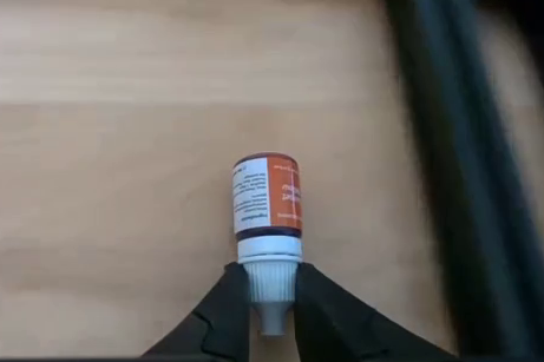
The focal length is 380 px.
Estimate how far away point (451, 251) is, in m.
0.117
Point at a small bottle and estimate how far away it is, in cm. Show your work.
Pixel: (267, 171)
Edges: (265, 153), (271, 335)
Apparent size = √((271 − 265)² + (335 − 153)²) = 182 px
Physical size ≈ 4.9 cm
Depth = focal length × physical size / apparent size = 380 × 4.9 / 182 = 10.2 cm
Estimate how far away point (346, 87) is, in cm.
13.8
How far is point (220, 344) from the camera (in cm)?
6.2
